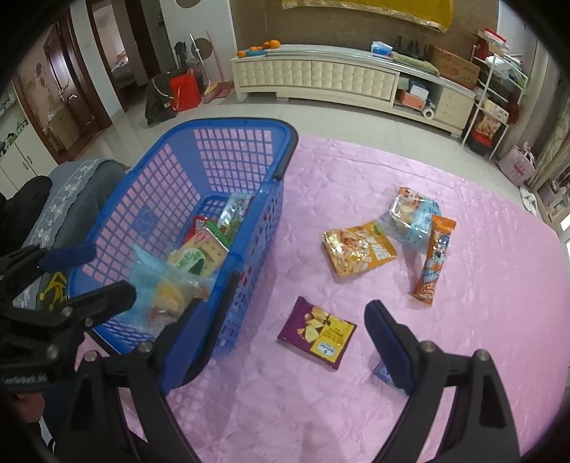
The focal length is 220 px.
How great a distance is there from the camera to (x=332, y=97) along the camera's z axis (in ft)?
3.958

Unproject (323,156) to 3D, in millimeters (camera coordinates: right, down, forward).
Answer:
(66, -152, 360)

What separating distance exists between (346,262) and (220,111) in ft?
5.139

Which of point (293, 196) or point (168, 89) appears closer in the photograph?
point (293, 196)

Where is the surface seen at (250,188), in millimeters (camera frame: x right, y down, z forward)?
(-50, -76, 302)

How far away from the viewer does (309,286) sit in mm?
248

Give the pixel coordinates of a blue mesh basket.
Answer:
(149, 192)

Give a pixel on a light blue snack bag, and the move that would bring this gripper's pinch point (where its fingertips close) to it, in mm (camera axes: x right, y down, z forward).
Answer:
[160,289], offset (-118, 7, 46)

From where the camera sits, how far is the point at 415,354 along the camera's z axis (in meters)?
0.064

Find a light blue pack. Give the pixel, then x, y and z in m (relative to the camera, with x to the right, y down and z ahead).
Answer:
(409, 217), at (0.160, -0.032, 0.249)

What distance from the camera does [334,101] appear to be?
1.234 meters

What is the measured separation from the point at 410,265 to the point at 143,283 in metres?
0.309

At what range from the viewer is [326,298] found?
23.9 cm

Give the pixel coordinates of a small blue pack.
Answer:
(383,373)

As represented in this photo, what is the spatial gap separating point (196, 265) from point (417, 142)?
4.570 feet

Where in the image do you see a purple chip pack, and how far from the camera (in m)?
(316, 333), 0.212 m

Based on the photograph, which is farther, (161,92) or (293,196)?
(161,92)

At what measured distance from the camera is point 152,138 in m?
1.290

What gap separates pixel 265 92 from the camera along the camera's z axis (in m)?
1.434

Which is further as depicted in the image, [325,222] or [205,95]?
[205,95]

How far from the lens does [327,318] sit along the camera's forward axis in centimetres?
22.0

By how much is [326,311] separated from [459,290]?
19.5 cm

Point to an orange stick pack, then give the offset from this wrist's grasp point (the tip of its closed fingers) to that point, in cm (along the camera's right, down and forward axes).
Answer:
(432, 259), offset (16.7, -1.6, 7.9)
